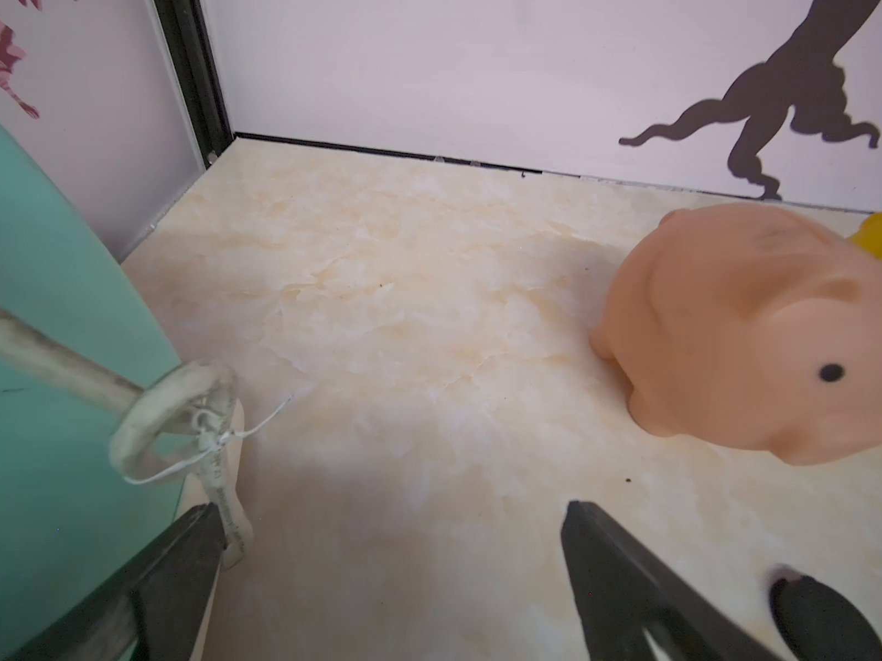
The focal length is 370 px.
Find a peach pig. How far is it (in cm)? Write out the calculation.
Position in the image: (749, 337)
Endpoints: (734, 448), (785, 211)
Apparent span = √((785 − 734)² + (448 − 211)²) = 242 px
Real span ≈ 10.1 cm
Depth = focal length × real span / apparent span = 370 × 10.1 / 242 = 15.4 cm
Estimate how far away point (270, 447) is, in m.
0.19
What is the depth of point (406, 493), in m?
0.18
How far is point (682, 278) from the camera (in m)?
0.17
